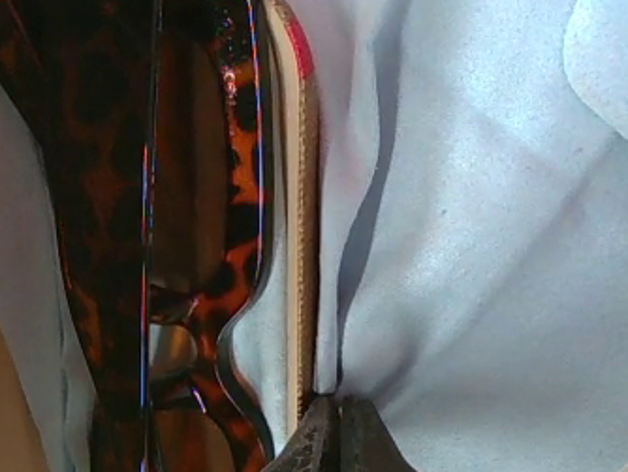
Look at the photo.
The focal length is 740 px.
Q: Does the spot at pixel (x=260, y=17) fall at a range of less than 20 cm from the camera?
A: yes
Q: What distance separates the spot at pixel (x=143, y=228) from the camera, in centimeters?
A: The image puts the spot at pixel (x=143, y=228) at a depth of 13.2 cm.
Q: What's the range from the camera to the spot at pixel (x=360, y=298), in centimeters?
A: The estimated depth of the spot at pixel (x=360, y=298) from the camera is 13.7 cm.
